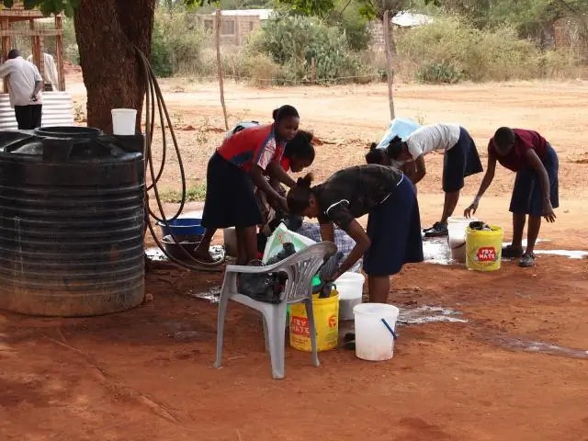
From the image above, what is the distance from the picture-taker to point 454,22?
29.8 meters

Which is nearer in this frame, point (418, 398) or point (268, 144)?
point (418, 398)

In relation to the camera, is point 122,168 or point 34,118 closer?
point 122,168

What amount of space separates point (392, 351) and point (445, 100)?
1731 cm

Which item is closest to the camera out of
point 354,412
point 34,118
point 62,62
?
point 354,412

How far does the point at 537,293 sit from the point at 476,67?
2271cm

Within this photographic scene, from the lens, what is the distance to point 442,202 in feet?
34.3

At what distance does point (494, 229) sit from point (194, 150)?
7.95m

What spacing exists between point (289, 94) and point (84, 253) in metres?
18.8

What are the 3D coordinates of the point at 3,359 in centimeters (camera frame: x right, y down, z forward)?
(-164, 79, 480)

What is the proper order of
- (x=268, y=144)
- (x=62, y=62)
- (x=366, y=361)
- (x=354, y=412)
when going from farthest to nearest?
(x=62, y=62)
(x=268, y=144)
(x=366, y=361)
(x=354, y=412)

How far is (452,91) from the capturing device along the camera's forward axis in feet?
79.2

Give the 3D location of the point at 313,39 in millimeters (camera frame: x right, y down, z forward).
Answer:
(667, -6129, 28688)

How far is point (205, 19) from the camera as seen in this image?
40.3 m

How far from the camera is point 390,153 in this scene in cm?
720

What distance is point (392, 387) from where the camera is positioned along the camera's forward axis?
14.4 feet

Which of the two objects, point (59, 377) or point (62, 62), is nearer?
point (59, 377)

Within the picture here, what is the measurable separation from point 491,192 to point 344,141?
414 centimetres

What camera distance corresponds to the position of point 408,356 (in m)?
4.92

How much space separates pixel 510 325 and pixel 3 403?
3182 millimetres

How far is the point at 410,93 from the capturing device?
2325 centimetres

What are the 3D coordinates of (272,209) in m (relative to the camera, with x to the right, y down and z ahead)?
(-0.18, -0.09, 7.02)

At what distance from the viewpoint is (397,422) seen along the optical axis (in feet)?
12.8
